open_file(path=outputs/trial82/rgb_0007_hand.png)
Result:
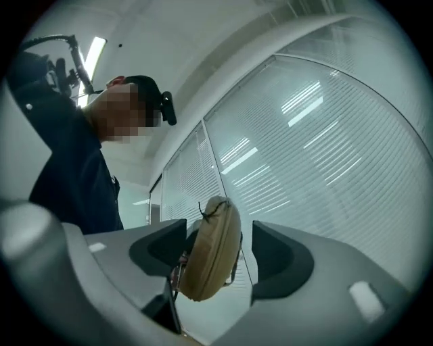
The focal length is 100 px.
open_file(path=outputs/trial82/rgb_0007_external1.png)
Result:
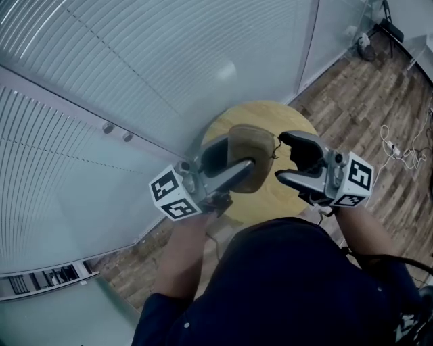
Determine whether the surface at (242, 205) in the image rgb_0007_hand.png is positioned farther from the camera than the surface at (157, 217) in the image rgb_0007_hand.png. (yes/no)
No.
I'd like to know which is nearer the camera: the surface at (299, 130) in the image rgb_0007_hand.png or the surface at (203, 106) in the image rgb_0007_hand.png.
The surface at (299, 130) in the image rgb_0007_hand.png.
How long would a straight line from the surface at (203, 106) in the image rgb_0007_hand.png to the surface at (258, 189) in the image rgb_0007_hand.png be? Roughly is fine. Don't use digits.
One hundred thirty centimetres.
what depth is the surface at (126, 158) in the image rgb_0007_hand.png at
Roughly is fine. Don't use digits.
Two hundred fourteen centimetres.
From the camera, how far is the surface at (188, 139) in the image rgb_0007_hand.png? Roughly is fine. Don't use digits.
One hundred thirty centimetres.
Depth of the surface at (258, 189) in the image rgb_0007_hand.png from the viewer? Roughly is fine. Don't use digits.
Fifty centimetres.
